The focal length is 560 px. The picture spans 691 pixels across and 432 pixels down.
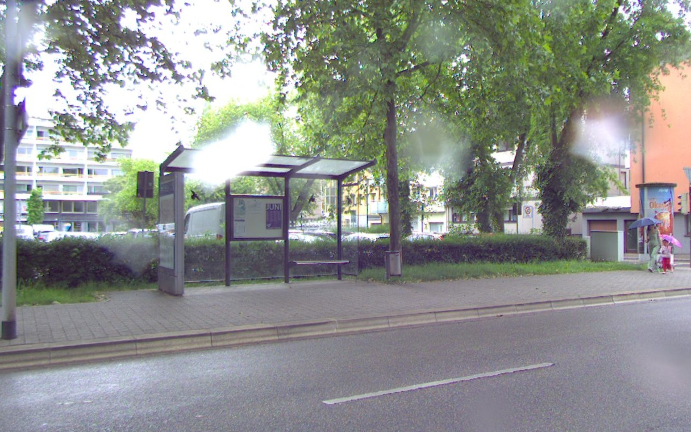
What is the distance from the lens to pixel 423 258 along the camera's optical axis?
1809 centimetres

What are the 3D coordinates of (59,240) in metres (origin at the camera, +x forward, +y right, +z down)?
(12.58, -6.50, 0.54)

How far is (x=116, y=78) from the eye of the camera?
13.8 metres

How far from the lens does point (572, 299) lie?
11646 mm

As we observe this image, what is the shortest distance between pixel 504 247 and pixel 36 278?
1485 centimetres

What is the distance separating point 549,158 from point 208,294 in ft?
49.6

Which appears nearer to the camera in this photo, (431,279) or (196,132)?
(431,279)

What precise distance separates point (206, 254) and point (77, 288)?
4.46 metres

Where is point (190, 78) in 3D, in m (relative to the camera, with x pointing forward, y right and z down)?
(13.46, -3.75, -3.21)

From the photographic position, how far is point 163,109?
1384cm

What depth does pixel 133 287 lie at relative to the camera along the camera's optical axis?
11.6 m

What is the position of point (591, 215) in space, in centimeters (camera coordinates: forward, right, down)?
(3920, 1708, -2)

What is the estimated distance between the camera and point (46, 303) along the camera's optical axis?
365 inches

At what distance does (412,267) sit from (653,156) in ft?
88.7

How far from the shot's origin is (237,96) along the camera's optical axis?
42.2 meters

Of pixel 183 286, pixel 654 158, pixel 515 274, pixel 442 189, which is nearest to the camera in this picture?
pixel 183 286

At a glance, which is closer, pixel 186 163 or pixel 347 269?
pixel 186 163

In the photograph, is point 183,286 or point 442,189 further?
point 442,189

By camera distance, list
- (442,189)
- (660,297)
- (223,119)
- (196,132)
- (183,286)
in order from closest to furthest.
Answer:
(183,286)
(660,297)
(442,189)
(223,119)
(196,132)

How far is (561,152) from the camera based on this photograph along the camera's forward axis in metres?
21.2

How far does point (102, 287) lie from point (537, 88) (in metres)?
9.42

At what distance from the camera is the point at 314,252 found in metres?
16.2

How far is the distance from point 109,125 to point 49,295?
24.1 feet
